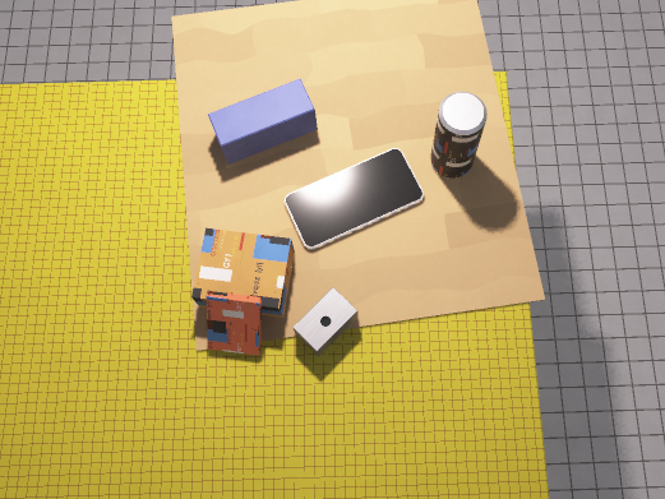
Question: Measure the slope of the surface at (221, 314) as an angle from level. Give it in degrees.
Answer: Around 51 degrees

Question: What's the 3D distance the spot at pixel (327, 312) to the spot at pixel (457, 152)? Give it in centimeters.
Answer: Around 23 centimeters

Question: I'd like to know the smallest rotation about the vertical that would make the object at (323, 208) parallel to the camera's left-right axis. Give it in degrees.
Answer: Around 24 degrees

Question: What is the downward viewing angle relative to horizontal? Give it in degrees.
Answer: Around 73 degrees

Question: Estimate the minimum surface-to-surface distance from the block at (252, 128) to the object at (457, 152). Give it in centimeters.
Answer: Around 15 centimeters

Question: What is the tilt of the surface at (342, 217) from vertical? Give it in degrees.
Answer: Around 90 degrees

